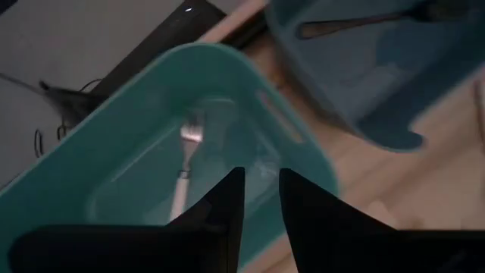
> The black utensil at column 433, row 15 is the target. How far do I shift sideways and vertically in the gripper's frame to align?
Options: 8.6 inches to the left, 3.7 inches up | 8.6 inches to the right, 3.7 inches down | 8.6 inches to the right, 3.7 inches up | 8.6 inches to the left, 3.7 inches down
8.6 inches to the right, 3.7 inches up
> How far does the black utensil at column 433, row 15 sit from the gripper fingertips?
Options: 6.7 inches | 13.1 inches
13.1 inches
